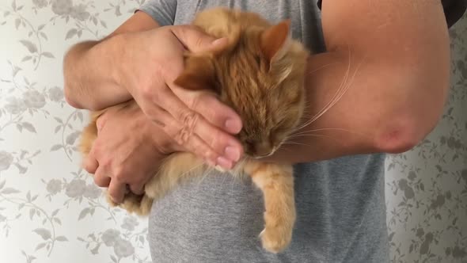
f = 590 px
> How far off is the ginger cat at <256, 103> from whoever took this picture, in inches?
26.3
